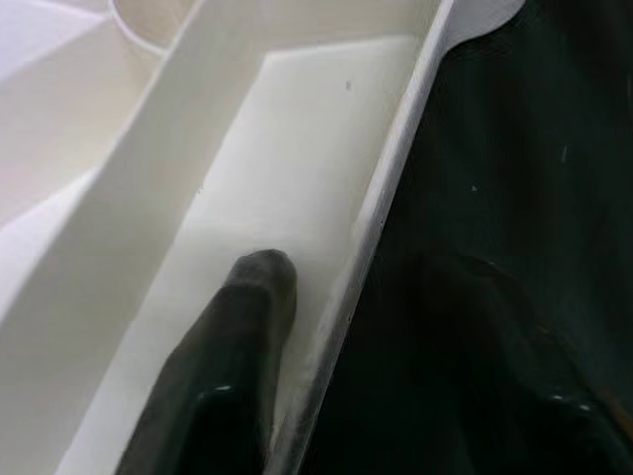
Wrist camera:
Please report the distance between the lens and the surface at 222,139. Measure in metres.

0.141 m.

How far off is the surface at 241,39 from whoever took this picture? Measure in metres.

0.142 m.

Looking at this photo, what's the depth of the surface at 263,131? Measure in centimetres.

14.1 cm.

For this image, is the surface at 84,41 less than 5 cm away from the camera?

No.

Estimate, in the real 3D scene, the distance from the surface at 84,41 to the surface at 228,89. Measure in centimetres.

4.7 cm.

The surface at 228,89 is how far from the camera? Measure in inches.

5.5 in.

